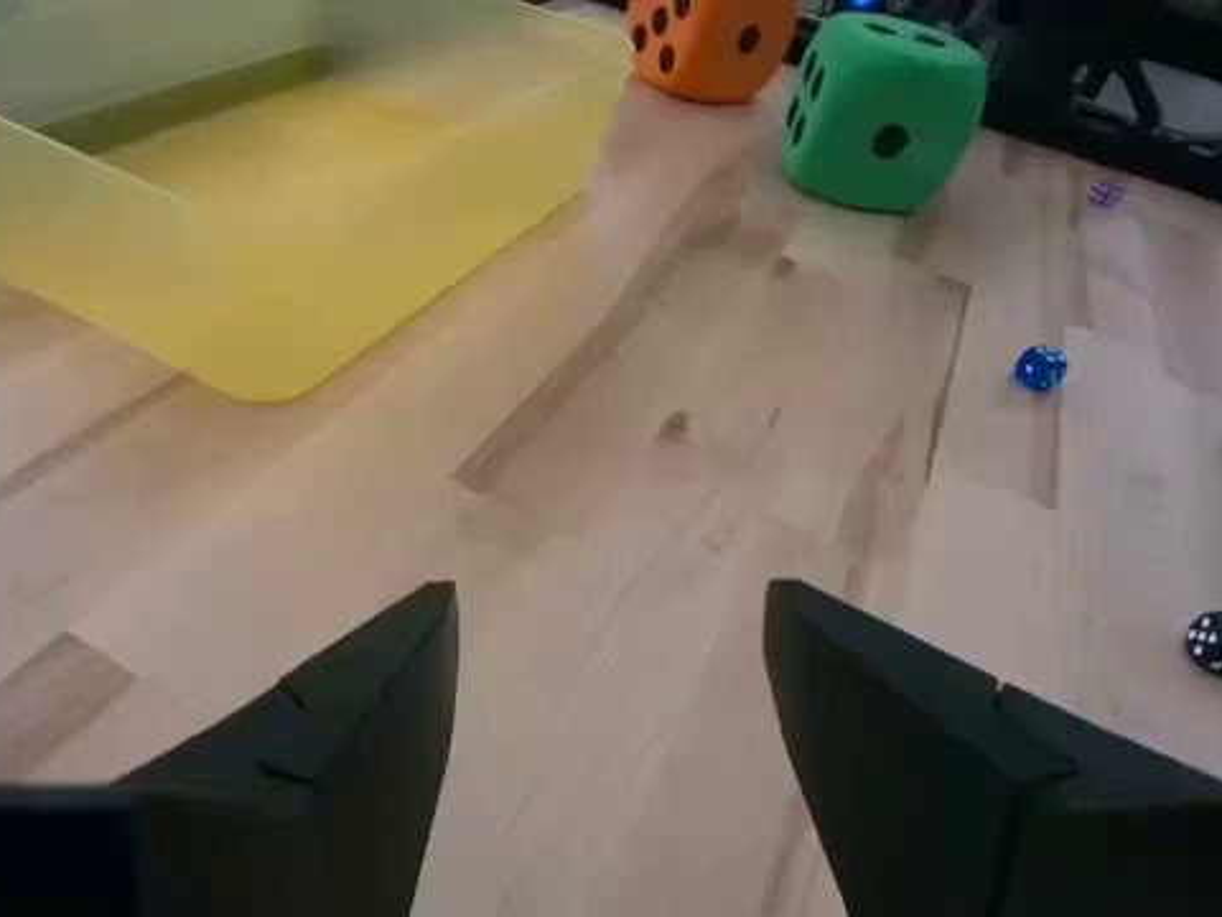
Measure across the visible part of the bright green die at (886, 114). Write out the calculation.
True size ≈ 9.1 cm
Edge pixels: (796, 91), (971, 137)
Size in the image = √((971 − 796)² + (137 − 91)²) = 181 px
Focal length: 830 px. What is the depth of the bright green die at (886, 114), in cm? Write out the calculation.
Distance = focal length × true size ÷ size in the image = 830 × 9.1 ÷ 181 = 41.7 cm
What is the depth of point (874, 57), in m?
0.391
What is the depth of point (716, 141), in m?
0.487
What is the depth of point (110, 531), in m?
0.211
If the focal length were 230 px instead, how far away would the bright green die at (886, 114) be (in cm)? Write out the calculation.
Distance = focal length × true size ÷ size in the image = 230 × 9.1 ÷ 181 = 11.6 cm
